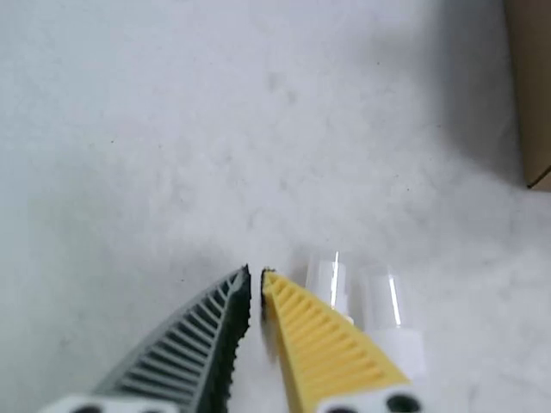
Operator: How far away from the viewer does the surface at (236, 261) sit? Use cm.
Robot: 16.9 cm.
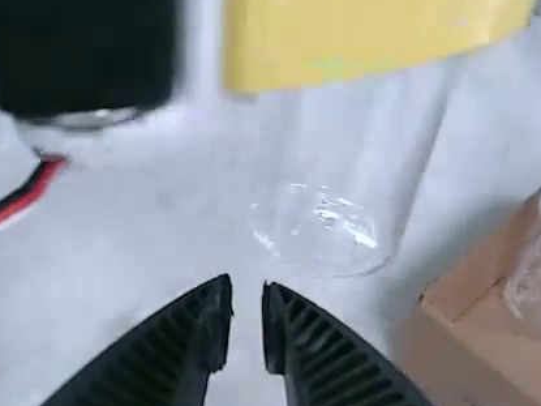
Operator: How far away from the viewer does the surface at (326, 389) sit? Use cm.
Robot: 9.8 cm.
